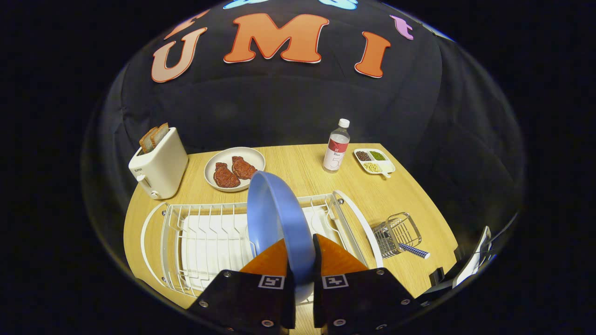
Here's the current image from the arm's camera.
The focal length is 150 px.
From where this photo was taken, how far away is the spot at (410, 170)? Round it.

That's 91 cm.

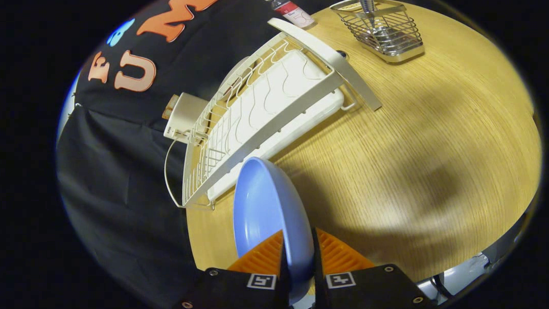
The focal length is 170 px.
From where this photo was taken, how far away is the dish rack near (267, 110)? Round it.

That's 31 cm.

